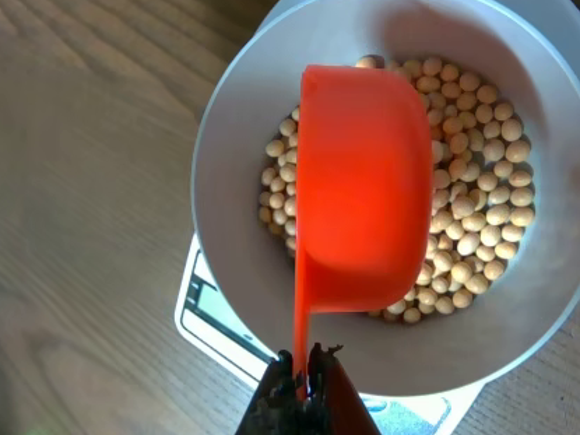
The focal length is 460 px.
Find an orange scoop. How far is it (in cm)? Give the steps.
Position in the image: (365, 147)
Opposite edges: (298, 220), (428, 222)
Span in pixels = √((428 - 298)² + (222 - 220)²) = 130 px
Physical span ≈ 2.9 cm
Depth = focal length × physical span / span in pixels = 460 × 2.9 / 130 = 10.3 cm
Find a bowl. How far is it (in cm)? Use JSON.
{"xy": [401, 21], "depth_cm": 13.5}
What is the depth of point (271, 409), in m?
0.08
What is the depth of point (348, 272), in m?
0.10
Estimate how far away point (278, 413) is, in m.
0.07
